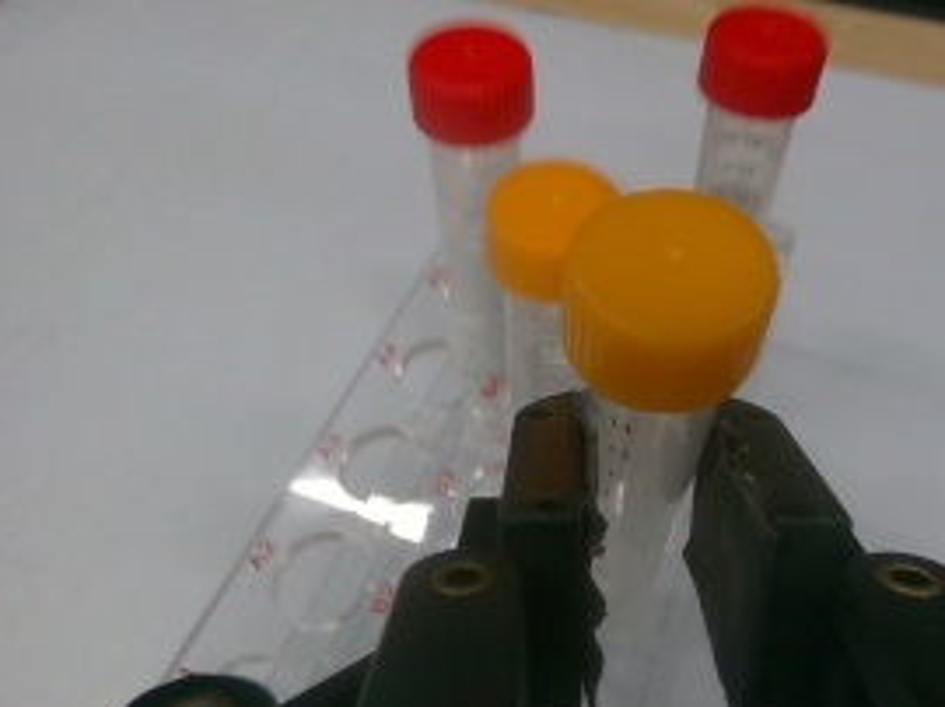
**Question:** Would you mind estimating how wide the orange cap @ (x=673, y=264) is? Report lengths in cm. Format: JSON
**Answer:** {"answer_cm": 1.6}

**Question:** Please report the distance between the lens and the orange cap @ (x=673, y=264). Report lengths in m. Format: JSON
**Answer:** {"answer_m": 0.058}

